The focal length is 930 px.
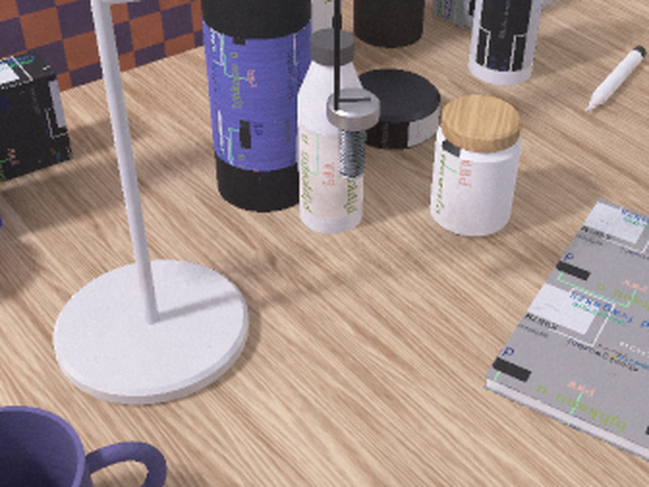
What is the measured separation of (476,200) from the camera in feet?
2.232

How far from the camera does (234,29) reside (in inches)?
24.96

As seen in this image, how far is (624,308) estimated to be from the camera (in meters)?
0.635

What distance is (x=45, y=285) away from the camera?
675 mm

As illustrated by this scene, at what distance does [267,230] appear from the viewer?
2.355 feet

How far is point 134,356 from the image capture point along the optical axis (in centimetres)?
60.5

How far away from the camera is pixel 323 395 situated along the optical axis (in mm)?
597

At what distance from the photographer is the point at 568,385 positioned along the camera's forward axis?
0.584m

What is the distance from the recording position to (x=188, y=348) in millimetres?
609
